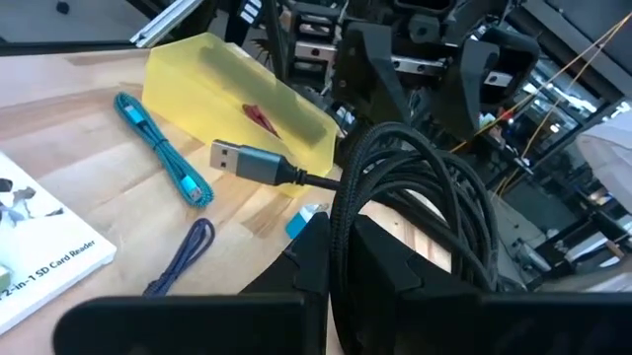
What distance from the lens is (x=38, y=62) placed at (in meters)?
0.337

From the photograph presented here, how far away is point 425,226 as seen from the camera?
2.007ft

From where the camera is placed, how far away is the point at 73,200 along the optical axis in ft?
0.831

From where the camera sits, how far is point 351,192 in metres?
0.097

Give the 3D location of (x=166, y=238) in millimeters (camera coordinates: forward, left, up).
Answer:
(279, 129, -55)

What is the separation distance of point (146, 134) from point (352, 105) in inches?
9.17

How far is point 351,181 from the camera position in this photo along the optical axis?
0.098 metres

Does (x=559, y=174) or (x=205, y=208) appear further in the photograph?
(x=559, y=174)

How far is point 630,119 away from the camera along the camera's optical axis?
28.8cm

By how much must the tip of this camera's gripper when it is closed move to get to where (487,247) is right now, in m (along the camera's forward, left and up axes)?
(0.013, -0.055, -0.009)

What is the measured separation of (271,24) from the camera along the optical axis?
542mm

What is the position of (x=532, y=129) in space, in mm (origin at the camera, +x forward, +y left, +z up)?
(3811, -2615, 546)

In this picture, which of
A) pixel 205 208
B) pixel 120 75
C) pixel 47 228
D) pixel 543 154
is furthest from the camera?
pixel 543 154

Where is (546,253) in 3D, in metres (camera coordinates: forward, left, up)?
(3.494, -2.552, -0.865)

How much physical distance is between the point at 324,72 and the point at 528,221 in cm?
454.2

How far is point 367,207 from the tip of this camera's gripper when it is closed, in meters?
0.439

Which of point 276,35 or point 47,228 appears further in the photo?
point 276,35

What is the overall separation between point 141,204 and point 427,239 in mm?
481

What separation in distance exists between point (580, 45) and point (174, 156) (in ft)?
15.941

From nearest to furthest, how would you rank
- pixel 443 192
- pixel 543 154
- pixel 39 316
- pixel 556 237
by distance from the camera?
pixel 443 192 < pixel 39 316 < pixel 556 237 < pixel 543 154

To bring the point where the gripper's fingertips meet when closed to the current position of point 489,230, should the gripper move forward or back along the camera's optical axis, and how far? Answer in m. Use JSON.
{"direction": "forward", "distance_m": 0.018}

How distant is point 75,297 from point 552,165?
456.8 centimetres

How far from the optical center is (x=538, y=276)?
10.510 ft

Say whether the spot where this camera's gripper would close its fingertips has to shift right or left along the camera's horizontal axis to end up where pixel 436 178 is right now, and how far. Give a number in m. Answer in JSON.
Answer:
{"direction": "right", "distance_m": 0.035}

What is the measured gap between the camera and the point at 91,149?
29.8 centimetres

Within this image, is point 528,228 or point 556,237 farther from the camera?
point 528,228

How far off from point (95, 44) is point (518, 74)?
0.492m
